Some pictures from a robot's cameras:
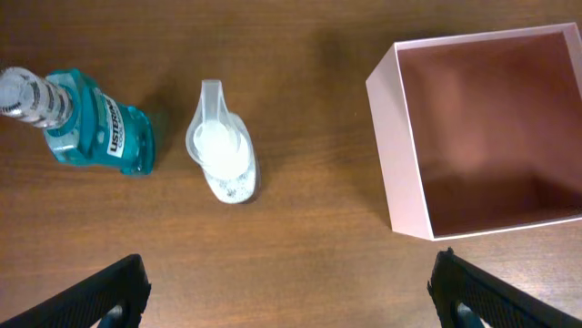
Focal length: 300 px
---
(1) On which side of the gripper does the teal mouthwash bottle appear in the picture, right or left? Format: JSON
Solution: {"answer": "left"}
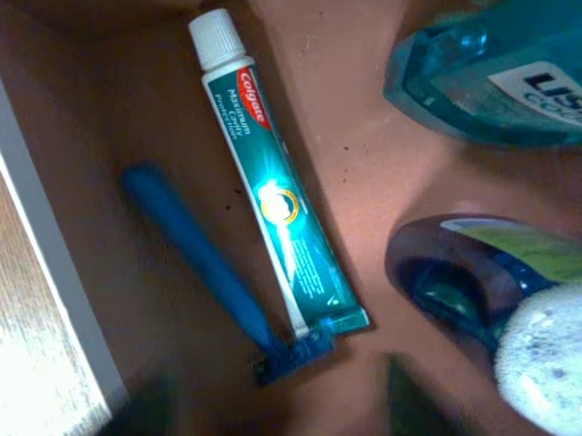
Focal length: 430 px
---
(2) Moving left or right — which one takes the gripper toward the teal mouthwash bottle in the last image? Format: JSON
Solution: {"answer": "right"}
